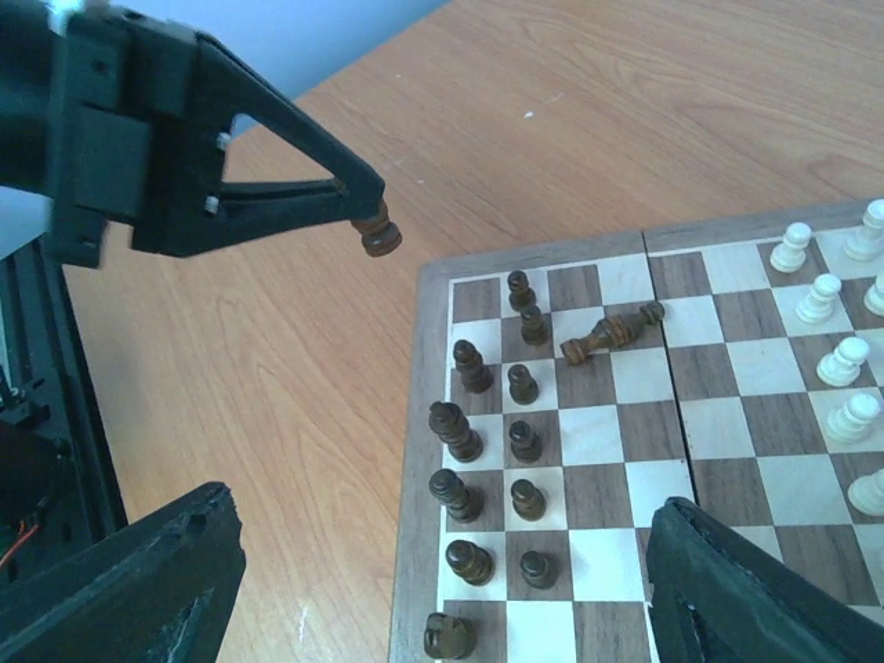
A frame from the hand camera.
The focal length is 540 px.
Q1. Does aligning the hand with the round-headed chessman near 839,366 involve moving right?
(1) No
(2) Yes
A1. (2) Yes

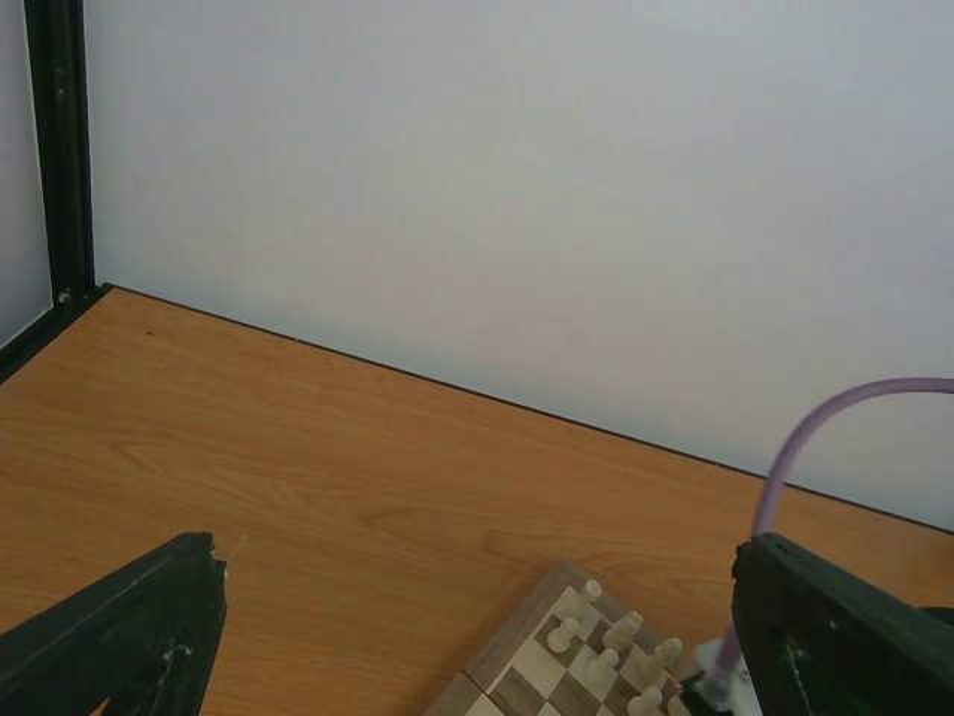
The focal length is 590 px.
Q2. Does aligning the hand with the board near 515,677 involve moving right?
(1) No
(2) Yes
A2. (2) Yes

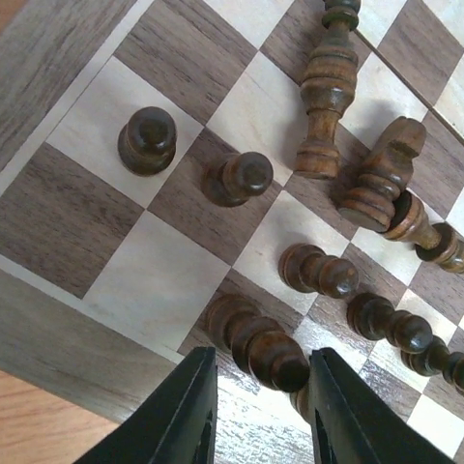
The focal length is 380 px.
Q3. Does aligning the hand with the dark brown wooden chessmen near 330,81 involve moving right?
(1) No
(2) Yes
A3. (2) Yes

